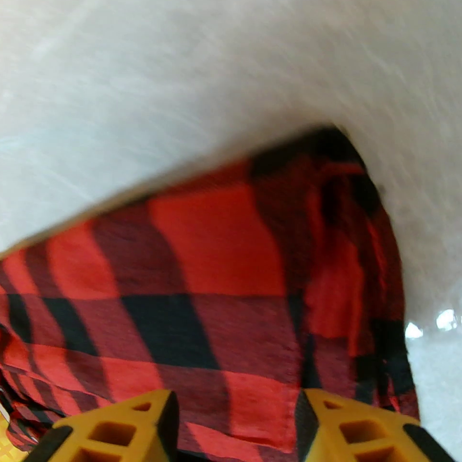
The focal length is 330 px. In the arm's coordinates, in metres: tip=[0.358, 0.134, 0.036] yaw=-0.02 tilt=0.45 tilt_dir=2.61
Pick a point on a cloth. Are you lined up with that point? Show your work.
Cloth: at (206, 277)
Spot straight below the gripper: (252, 355)
Error right in the picture ≈ -0.017 m
Error up in the picture ≈ 0.028 m
Picture right, in the arm's axes = (cos(yaw), sin(yaw)) = (cos(-0.02), sin(-0.02)) = (1.000, -0.020)
Picture up, in the arm's axes = (-sin(yaw), cos(yaw)) = (0.020, 1.000)
Move = error right × picture right + error up × picture up = -0.017 × (1.000, -0.020) + 0.028 × (0.020, 1.000) = (-0.016, 0.028) m
New position = tip + move = (0.358, 0.134) + (-0.016, 0.028) = (0.342, 0.162) m
Distance to move = √((-0.016)² + 0.028²) = 0.032 m
Lined up (within 0.02 m)? 0.032 ≥ 0.02, so no
